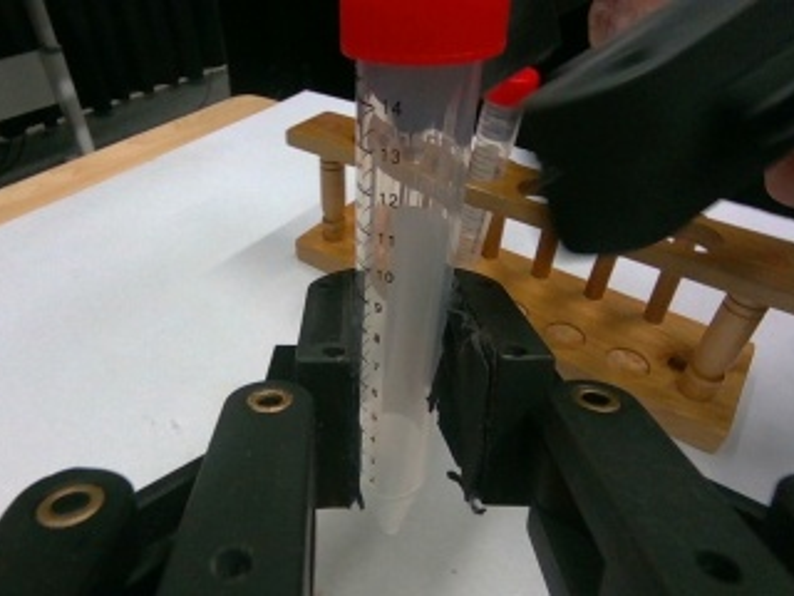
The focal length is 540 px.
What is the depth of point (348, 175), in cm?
42.2
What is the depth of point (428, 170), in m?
0.07
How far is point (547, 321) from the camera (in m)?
0.27
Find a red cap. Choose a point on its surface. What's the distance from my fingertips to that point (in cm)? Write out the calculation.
Where the fingertips would meet: pixel (395, 334), depth: about 11.4 cm
Red cap: pixel (395, 31), depth: about 5.5 cm
Forward = object depth - fingertip depth = 5.5 - 11.4 = -5.9 cm
Right of the fingertips: about -0.5 cm
Down from the fingertips: about -3.5 cm
Total distance = sqrt(forward^2 + right^2 + down^2) = sqrt((-5.9)^2 + (-0.5)^2 + (-3.5)^2) = 6.9 cm
